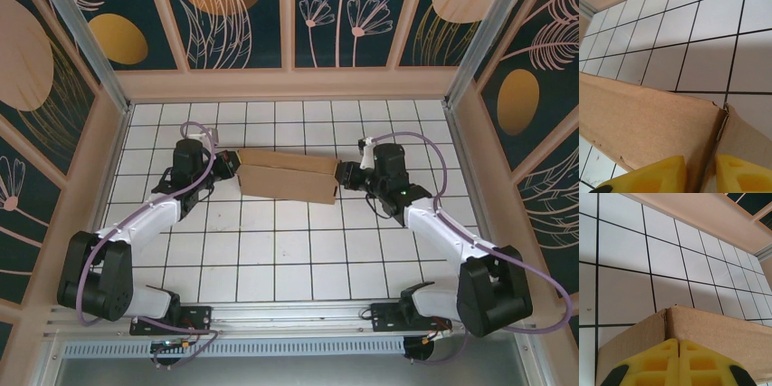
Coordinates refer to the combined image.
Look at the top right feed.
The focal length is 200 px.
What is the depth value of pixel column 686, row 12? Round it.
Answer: The distance between the camera and pixel column 686, row 12 comes out to 16 inches.
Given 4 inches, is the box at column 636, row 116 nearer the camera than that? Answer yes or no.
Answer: no
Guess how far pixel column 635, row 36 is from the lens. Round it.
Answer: Measured from the camera, pixel column 635, row 36 is 20 inches away.
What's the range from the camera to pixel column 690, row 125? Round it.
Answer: The camera is separated from pixel column 690, row 125 by 4 inches.
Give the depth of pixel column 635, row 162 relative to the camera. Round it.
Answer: The depth of pixel column 635, row 162 is 5 inches.
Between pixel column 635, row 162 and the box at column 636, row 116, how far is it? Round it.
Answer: distance from the box at column 636, row 116 to pixel column 635, row 162 is roughly 1 inch
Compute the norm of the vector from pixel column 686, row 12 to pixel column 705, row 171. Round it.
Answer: The 3D distance between pixel column 686, row 12 and pixel column 705, row 171 comes to 15 inches.
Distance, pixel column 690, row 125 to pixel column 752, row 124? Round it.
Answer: Between pixel column 690, row 125 and pixel column 752, row 124, the distance is 7 inches.
